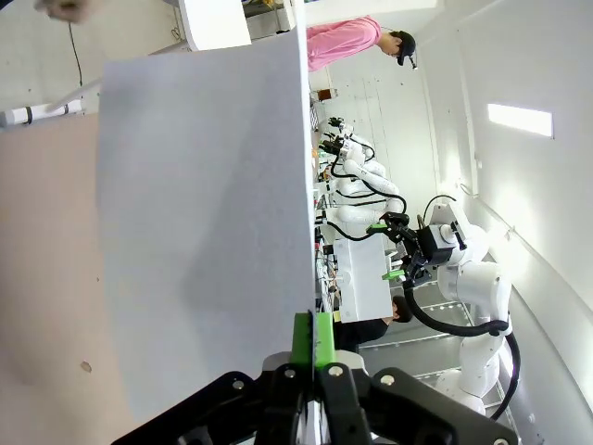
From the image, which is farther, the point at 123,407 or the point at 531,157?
the point at 531,157

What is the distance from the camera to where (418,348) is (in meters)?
3.479

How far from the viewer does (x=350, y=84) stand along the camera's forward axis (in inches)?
153.40

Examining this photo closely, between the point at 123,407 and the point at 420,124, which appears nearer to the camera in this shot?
the point at 123,407

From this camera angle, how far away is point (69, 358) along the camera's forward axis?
26.0 centimetres

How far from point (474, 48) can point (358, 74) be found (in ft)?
4.976

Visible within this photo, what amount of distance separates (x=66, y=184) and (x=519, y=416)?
13.744 feet

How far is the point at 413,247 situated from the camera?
23.78 inches

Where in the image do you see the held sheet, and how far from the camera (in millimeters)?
(204,223), 173 millimeters

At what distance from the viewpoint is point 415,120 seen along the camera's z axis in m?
4.093

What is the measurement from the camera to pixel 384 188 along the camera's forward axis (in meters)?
2.058

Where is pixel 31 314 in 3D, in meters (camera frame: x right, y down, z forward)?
(-0.240, 0.079, 0.227)

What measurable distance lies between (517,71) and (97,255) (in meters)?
3.258

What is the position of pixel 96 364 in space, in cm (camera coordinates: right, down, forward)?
(-21.5, 14.8, 29.5)

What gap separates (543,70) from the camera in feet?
6.315

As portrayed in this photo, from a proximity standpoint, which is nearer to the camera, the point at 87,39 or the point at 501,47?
the point at 87,39

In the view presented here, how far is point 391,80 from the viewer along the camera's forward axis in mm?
3895

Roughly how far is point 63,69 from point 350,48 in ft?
5.176
